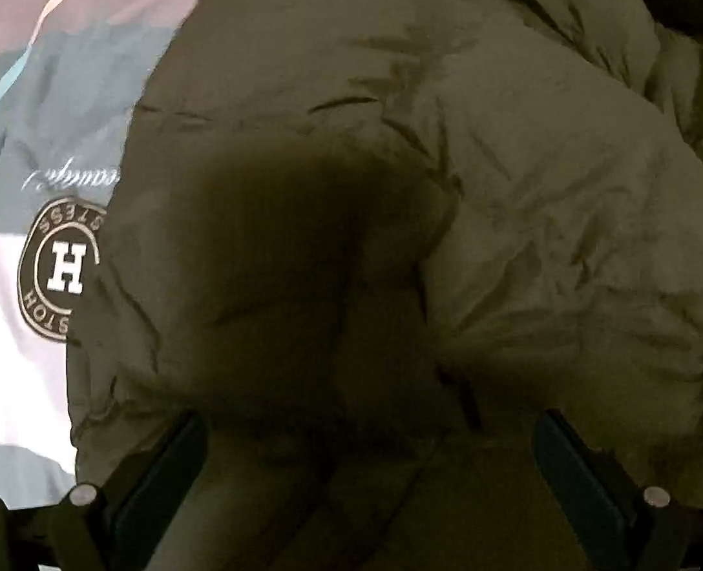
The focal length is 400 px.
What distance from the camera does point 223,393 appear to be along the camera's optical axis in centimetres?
14.5

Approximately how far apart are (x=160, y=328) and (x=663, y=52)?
0.36m

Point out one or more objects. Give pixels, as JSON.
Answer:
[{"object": "olive-brown padded jacket", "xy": [433, 199]}]

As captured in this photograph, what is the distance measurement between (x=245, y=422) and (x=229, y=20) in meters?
0.20

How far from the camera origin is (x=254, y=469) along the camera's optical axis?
0.481 ft

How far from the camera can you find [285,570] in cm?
13.4

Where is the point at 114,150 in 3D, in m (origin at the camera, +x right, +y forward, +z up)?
(-0.136, 0.189, 0.078)

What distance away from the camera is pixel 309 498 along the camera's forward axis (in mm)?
149

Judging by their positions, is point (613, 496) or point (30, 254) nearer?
point (613, 496)

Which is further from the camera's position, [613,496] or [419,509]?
[419,509]

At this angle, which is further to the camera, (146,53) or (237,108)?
(146,53)

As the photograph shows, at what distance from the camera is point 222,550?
129 millimetres

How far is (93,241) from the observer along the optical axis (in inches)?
7.17

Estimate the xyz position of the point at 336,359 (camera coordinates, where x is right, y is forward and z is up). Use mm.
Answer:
(-6, 158, -30)

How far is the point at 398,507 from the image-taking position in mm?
157

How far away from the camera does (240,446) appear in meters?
0.15

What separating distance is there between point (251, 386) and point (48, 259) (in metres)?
0.15

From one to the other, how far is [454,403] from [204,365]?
0.11m
